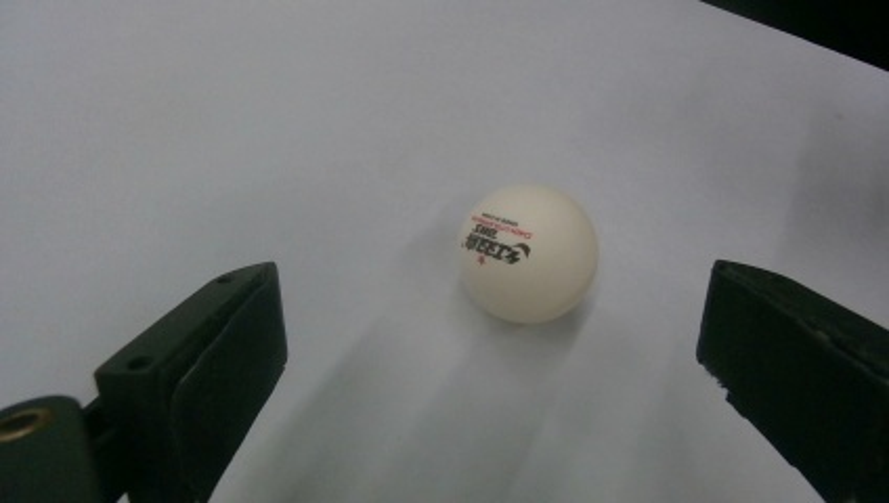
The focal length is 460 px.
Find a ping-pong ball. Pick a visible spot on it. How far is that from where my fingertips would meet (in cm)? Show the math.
Where the fingertips would meet: pixel (483, 281), depth ≈ 11.4 cm
Ping-pong ball: pixel (529, 244), depth ≈ 11.4 cm
Forward = object depth - fingertip depth = 11.4 - 11.4 = 0.0 cm
Right of the fingertips ≈ 1.2 cm
Down from the fingertips ≈ -0.9 cm
Distance = √(forward² + right² + down²) = √(0.0² + 1.2² + (-0.9)²) = 1.5 cm
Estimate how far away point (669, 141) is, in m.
0.212
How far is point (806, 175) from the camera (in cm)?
20.9
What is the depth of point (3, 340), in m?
0.118
